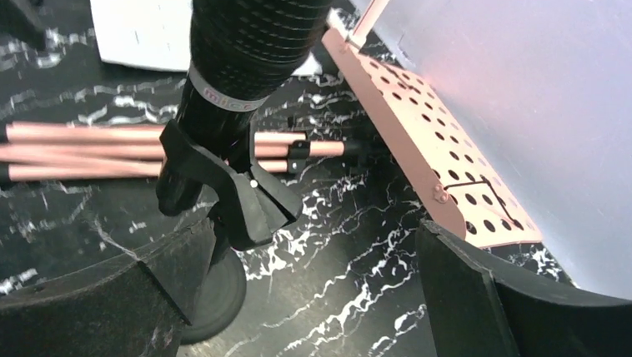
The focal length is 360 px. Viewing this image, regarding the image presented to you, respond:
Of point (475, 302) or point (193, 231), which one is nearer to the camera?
point (475, 302)

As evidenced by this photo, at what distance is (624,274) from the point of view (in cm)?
58.1

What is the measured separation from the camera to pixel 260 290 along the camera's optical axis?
1.284 ft

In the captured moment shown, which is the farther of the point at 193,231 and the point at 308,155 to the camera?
the point at 308,155

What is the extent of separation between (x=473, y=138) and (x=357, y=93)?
0.32 m

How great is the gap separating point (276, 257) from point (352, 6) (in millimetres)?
581

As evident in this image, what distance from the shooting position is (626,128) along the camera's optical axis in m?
0.52

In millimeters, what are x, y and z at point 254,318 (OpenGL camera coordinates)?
(-63, -146, -375)

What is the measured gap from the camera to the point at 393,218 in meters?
0.52

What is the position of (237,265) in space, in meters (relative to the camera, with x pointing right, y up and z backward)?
(-0.082, -0.091, -0.381)

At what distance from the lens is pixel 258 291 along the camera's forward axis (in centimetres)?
39.0

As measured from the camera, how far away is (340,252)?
1.496ft

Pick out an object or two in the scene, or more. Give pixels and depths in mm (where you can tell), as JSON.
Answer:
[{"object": "white band", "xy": [223, 100]}, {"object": "black clip", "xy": [227, 185], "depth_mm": 179}]

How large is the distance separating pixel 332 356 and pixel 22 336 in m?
0.38

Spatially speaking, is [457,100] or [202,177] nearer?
[202,177]

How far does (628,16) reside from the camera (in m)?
0.48

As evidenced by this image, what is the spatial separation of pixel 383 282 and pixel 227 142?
0.35 meters

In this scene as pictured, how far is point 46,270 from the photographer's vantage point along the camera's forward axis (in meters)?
0.32
